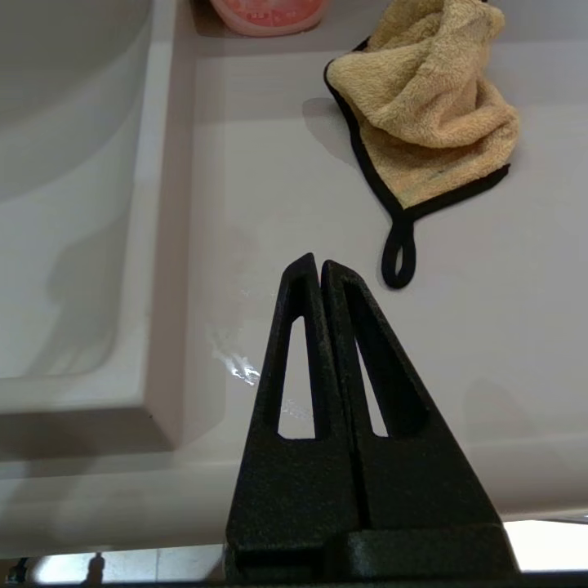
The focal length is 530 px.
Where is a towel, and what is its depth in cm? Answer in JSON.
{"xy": [430, 117], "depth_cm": 30.3}
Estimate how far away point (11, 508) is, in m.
0.249
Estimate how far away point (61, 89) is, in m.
0.399
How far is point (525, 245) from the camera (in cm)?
31.5
